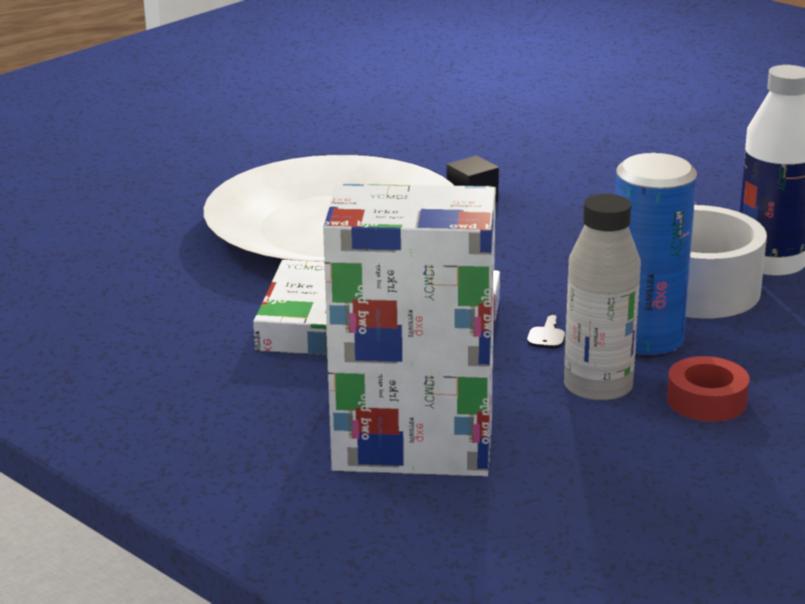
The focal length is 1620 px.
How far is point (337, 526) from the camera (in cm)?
94.7
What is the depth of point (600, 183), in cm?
139.2
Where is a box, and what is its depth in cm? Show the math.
Position in the image: (410, 327)
Edges: (404, 472), (409, 185)
Apparent span = √((409 - 404)² + (472 - 185)²) = 287 px
Real span ≈ 17.6 cm
Distance from the camera = focal length × real span / apparent span = 1620 × 17.6 / 287 = 99.3 cm
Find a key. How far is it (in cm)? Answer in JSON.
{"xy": [547, 335], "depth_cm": 114.3}
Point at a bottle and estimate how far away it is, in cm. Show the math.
Position in the image: (778, 170)
Edges: (772, 67), (772, 274)
Apparent span = 274 - 67 = 207 px
Real span ≈ 15.8 cm
Distance from the camera = focal length × real span / apparent span = 1620 × 15.8 / 207 = 123.7 cm
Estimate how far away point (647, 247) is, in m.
1.078
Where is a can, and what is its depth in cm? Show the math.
Position in the image: (660, 245)
Edges: (656, 153), (656, 356)
Apparent span = 356 - 153 = 203 px
Real span ≈ 14.0 cm
Distance from the camera = focal length × real span / apparent span = 1620 × 14.0 / 203 = 111.7 cm
